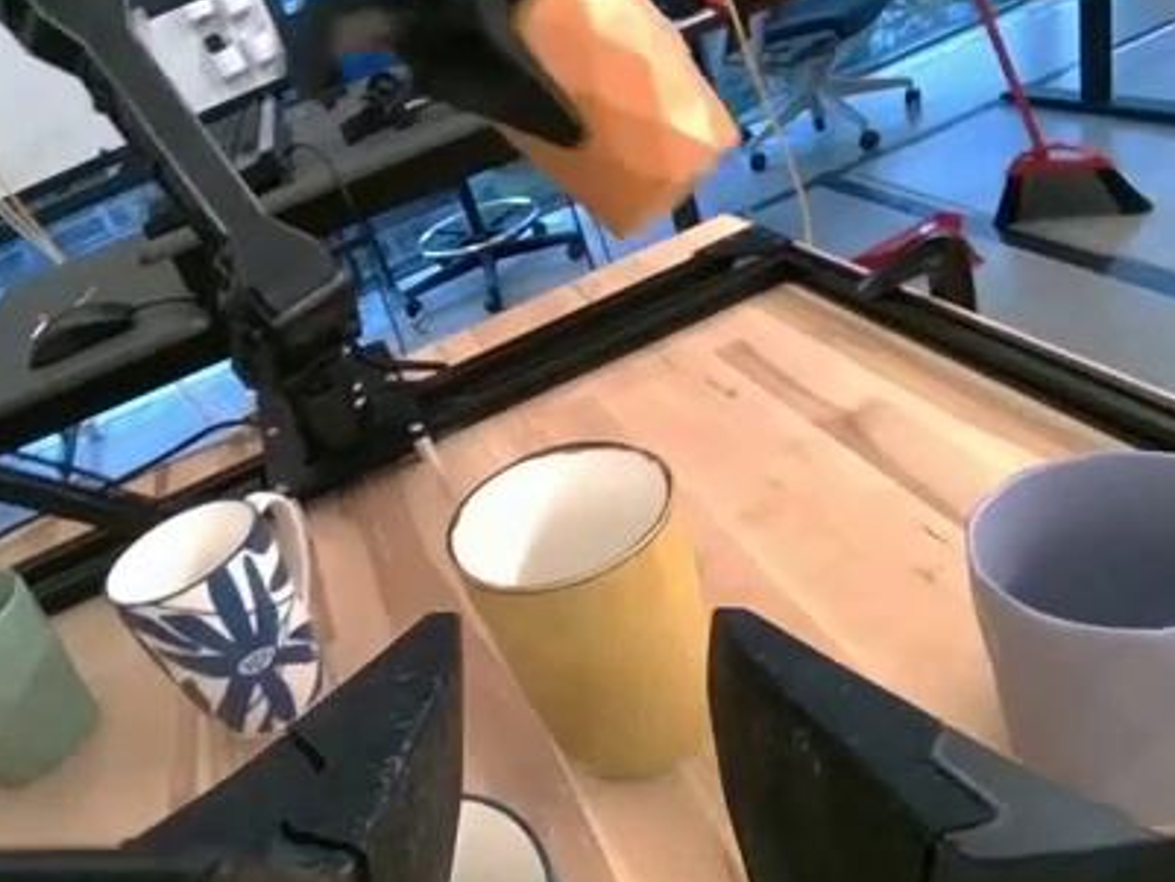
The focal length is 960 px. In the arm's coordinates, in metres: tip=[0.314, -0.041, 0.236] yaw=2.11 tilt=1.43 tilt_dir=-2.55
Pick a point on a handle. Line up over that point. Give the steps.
Handle: pixel (279, 505)
Going straight down, the gripper lands: below the image
Error right in the image ≈ -0.190 m
Error up in the image ≈ 0.368 m
Image right, in the arm's axes = (cos(yaw), sin(yaw)) = (cos(2.11), sin(2.11)) = (-0.513, 0.858)
Image up, in the arm's axes = (-sin(yaw), cos(yaw)) = (-0.858, -0.513)
Move = error right × image right + error up × image up = -0.190 × (-0.513, 0.858) + 0.368 × (-0.858, -0.513) = (-0.218, -0.352) m
New position = tip + move = (0.314, -0.041) + (-0.218, -0.352) = (0.096, -0.393) m
Distance to move = √((-0.218)² + (-0.352)²) = 0.414 m
Lined up already (within 0.02 m)? 0.414 ≥ 0.02, so no
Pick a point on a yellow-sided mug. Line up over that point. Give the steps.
Yellow-sided mug: pixel (564, 590)
Going straight down, the gripper lands: below the image
Error right in the image ≈ -0.031 m
Error up in the image ≈ 0.190 m
Image right, in the arm's axes = (cos(yaw), sin(yaw)) = (cos(2.11), sin(2.11)) = (-0.513, 0.858)
Image up, in the arm's axes = (-sin(yaw), cos(yaw)) = (-0.858, -0.513)
Move = error right × image right + error up × image up = -0.031 × (-0.513, 0.858) + 0.190 × (-0.858, -0.513) = (-0.147, -0.124) m
New position = tip + move = (0.314, -0.041) + (-0.147, -0.124) = (0.167, -0.165) m
Distance to move = √((-0.147)² + (-0.124)²) = 0.192 m
Lined up already (within 0.02 m)? 0.192 ≥ 0.02, so no
